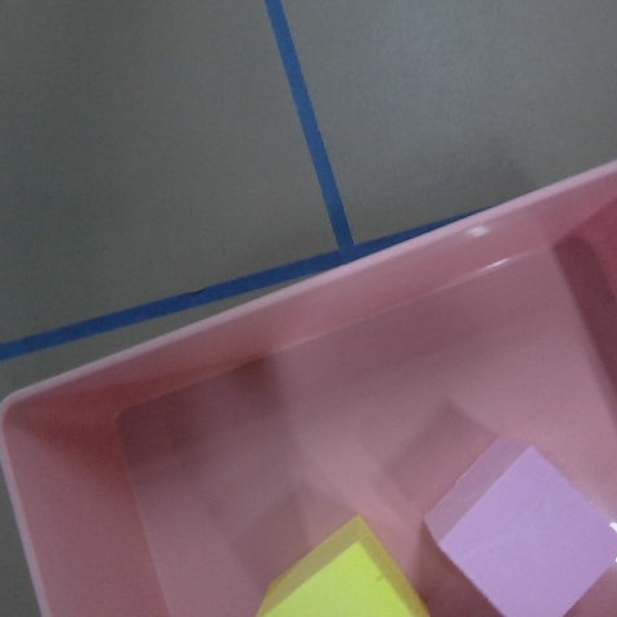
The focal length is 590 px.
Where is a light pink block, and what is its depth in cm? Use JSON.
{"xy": [513, 523], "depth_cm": 27.5}
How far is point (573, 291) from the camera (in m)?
0.345
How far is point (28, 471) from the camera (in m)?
0.265
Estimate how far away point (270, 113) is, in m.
0.380
